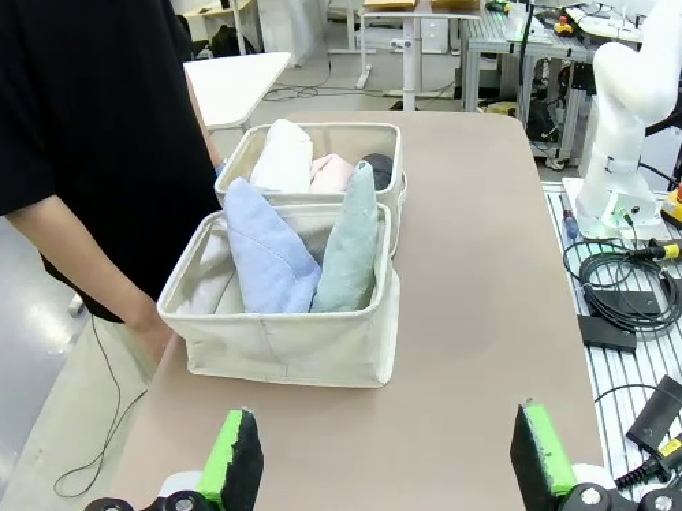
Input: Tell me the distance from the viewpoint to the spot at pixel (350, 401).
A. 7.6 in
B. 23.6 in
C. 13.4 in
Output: B.
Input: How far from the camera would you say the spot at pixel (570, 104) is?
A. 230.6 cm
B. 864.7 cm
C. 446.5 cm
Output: A.
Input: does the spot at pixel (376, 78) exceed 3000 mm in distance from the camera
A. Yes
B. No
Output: A.
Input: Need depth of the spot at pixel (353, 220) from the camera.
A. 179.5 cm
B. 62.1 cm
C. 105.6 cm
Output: B.
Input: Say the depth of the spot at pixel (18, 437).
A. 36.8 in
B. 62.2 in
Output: B.
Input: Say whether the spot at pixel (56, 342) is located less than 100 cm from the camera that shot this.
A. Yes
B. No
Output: B.
